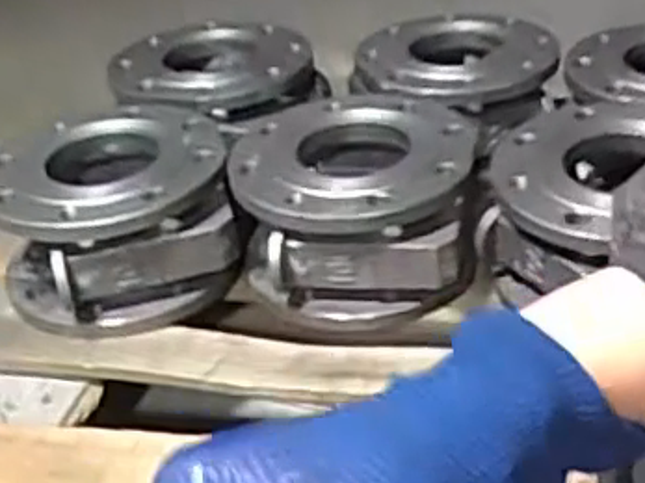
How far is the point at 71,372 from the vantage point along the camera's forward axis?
0.886 metres

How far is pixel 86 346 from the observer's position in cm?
89.4

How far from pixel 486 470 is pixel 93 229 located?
628 millimetres

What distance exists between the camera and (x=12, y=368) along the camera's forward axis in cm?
89.4

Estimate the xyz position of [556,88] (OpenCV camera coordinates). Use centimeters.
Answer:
(24.5, -16.1, 108.1)

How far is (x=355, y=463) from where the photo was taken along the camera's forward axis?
27.1 centimetres

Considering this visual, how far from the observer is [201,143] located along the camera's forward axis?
0.958 m

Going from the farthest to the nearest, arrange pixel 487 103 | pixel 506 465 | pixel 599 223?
1. pixel 487 103
2. pixel 599 223
3. pixel 506 465

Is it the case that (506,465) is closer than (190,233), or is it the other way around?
(506,465)

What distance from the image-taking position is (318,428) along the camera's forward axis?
11.30 inches

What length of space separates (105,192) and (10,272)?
15.7cm

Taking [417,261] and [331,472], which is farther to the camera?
[417,261]

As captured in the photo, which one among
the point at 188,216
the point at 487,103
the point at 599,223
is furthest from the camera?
the point at 487,103

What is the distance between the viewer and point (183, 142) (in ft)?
3.158

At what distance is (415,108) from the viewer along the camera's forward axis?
0.988 meters

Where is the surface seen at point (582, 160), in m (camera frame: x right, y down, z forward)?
(0.228, -0.071, 0.903)

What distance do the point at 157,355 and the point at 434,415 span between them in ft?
2.059

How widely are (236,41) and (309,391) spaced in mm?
463

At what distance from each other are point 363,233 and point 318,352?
0.122m

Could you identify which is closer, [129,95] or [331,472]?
[331,472]

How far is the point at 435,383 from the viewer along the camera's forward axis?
11.37 inches

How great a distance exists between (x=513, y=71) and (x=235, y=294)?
1.181ft

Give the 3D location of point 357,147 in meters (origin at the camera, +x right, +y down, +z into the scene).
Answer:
(0.034, -0.090, 1.006)
